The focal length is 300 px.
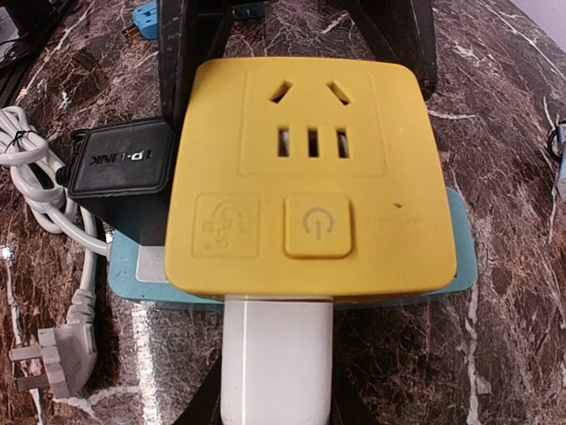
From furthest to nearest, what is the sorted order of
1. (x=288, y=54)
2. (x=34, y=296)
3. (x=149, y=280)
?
(x=288, y=54), (x=34, y=296), (x=149, y=280)

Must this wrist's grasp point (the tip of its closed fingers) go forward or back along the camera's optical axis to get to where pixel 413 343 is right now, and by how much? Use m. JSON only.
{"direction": "forward", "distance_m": 0.032}

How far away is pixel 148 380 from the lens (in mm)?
122

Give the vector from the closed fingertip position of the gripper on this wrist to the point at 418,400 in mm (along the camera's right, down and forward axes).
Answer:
(68, 36, 20)

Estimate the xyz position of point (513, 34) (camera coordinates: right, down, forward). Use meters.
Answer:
(0.300, -0.224, 0.252)

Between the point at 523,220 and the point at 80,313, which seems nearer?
the point at 80,313

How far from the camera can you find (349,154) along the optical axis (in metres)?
0.061

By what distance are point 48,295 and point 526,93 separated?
41.0 cm

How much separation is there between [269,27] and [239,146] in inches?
9.12

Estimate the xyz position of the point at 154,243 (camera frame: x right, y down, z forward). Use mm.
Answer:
(-47, 12, 113)

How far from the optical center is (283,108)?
0.066m

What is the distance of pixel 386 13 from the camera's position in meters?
0.077

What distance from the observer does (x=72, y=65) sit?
23.8 cm

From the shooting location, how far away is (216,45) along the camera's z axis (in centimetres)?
9.1

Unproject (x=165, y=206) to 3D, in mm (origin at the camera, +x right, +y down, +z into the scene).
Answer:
(-30, -2, 80)

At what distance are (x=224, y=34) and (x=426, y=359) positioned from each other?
166 millimetres

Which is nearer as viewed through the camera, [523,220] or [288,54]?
[523,220]

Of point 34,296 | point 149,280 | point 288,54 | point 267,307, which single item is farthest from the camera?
point 288,54

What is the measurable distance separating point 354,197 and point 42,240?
0.193 meters

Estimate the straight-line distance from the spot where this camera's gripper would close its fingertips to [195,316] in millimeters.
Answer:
57

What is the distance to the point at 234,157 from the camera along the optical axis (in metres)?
0.062

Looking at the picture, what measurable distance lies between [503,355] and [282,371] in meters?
0.139

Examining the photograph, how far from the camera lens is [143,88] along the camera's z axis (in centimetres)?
20.9

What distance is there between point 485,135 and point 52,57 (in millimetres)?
436

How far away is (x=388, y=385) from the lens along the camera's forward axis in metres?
0.118

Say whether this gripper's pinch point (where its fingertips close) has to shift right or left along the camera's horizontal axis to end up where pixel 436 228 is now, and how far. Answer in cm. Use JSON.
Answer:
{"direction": "right", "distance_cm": 3.3}
